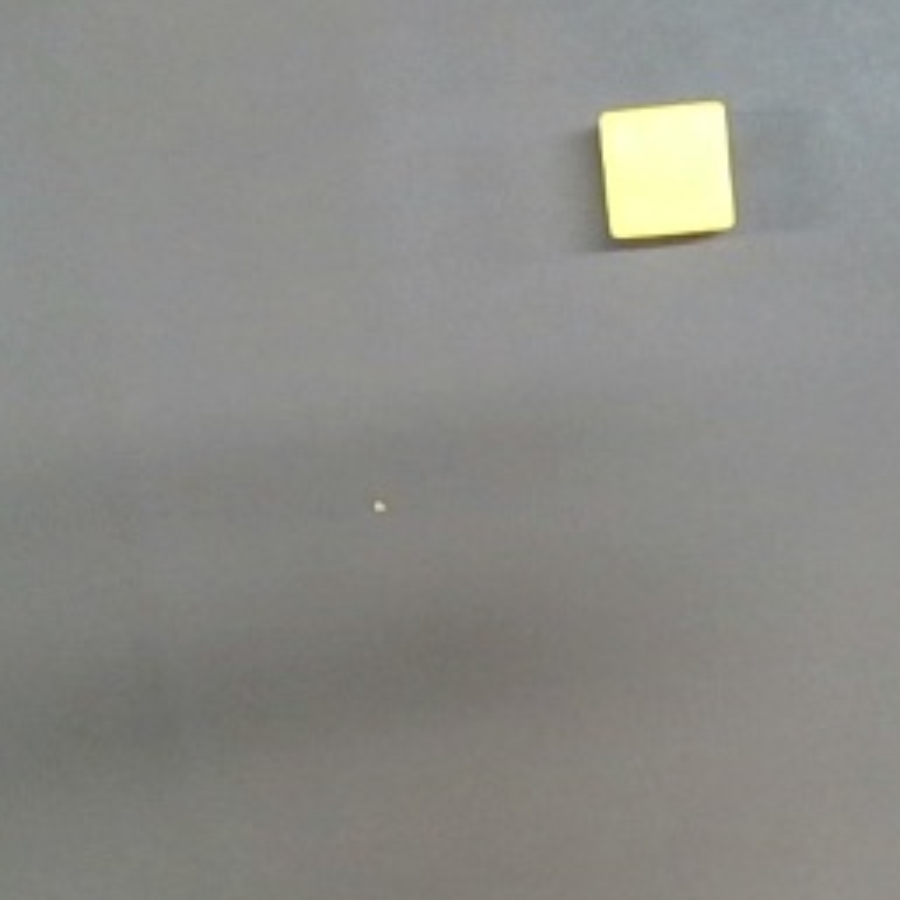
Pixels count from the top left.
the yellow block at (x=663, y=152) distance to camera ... 52.2 cm
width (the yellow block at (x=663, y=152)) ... 4.7 cm
